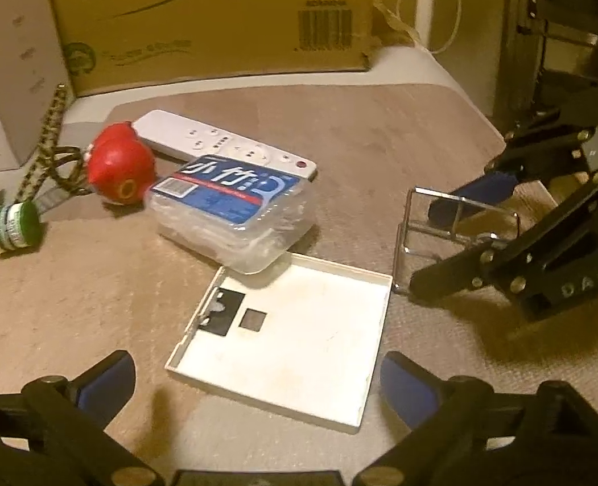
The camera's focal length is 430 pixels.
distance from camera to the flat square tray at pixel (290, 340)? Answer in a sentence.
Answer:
The distance between the lens and the flat square tray at pixel (290, 340) is 19.7 centimetres.
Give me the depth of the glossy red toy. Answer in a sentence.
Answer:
The glossy red toy appears at a camera distance of 23.9 centimetres.
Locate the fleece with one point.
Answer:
I can't see the fleece here.
